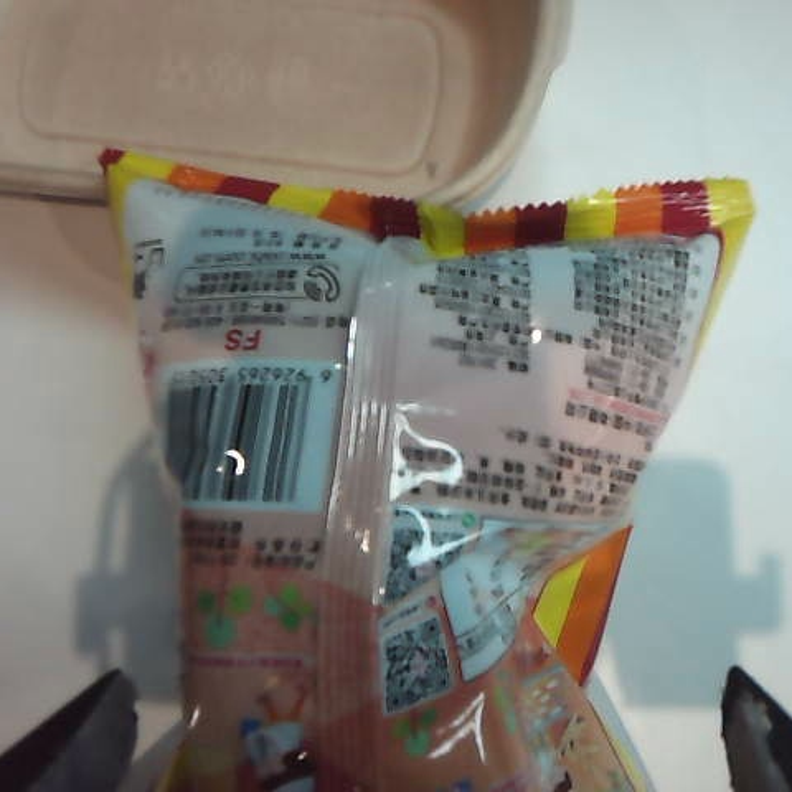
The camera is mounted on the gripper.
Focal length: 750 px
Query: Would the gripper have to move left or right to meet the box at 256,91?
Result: It's left for the box at 256,91.
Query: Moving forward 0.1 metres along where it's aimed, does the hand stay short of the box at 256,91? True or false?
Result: true
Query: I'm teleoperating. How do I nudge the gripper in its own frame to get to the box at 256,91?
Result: The gripper should go 0.066 metres left, 0.041 metres up and 0.174 metres forward.
